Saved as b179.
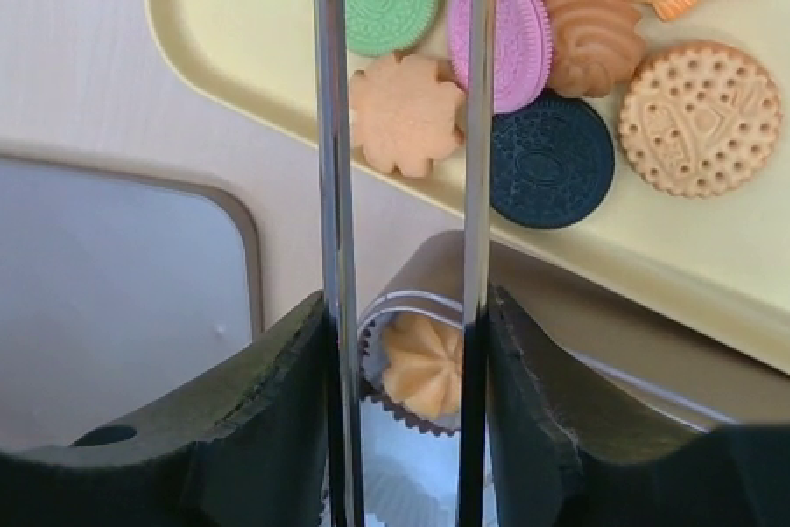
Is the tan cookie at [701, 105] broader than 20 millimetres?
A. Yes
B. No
A.
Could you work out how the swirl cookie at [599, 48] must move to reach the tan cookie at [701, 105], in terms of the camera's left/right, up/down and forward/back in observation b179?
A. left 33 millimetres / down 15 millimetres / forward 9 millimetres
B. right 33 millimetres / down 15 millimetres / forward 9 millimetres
B.
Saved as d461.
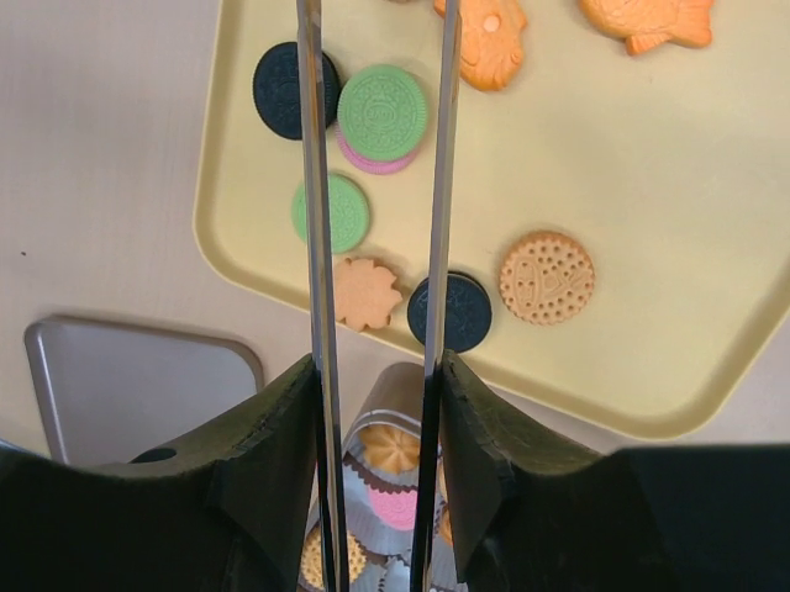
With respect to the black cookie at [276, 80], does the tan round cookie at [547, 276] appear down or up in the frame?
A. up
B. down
B.
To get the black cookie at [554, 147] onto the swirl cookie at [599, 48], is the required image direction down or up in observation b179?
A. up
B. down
A.
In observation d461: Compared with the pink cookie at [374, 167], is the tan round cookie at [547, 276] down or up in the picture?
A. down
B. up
A.
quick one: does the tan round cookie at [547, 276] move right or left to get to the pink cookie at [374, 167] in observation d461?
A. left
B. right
A.
